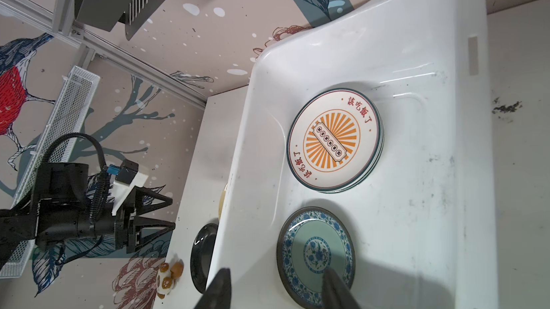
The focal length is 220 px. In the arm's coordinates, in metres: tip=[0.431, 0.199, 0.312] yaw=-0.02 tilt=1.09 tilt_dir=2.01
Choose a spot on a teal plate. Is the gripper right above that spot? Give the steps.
Teal plate: at (315, 246)
Spot straight below the gripper: (418, 269)
Gap right in the image ≈ -0.150 m
Gap up in the image ≈ 0.033 m
Image right, in the arm's axes = (cos(yaw), sin(yaw)) = (cos(-0.02), sin(-0.02)) = (1.000, -0.020)
Image up, in the arm's axes = (-sin(yaw), cos(yaw)) = (0.020, 1.000)
Move = gap right · image right + gap up · image up = -0.150 · (1.000, -0.020) + 0.033 · (0.020, 1.000) = (-0.149, 0.036) m
Target = tip + move = (0.431, 0.199) + (-0.149, 0.036) = (0.282, 0.235) m
Length of the move = √((-0.149)² + 0.036²) = 0.153 m
Lined up (within 0.02 m)? 0.153 ≥ 0.02, so no
